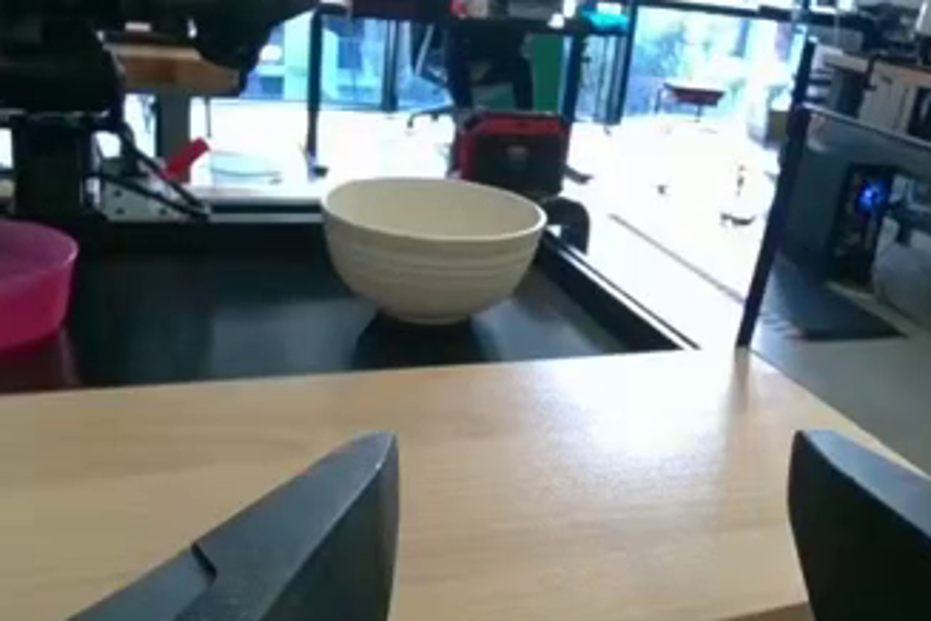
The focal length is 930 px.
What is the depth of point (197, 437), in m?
0.35
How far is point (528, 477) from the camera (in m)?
0.35
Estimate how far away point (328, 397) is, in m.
0.39
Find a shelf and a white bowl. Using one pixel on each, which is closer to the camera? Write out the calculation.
Shelf: at (522, 514), depth ≈ 33.0 cm
White bowl: at (431, 243), depth ≈ 57.2 cm
Depths: 33.0 < 57.2
Answer: shelf
